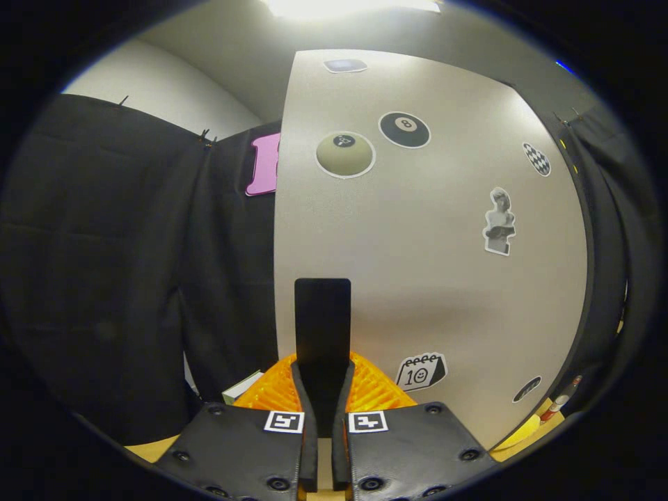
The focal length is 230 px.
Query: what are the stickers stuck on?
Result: They're on a large, flat, pale grey panel.
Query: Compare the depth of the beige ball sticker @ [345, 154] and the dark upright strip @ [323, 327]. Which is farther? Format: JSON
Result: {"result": "beige ball sticker"}
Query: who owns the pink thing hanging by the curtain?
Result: Can't tell who owns it from a photo.
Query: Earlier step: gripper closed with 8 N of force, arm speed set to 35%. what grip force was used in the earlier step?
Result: 8 N
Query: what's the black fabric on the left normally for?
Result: Blocking light or hiding the background.
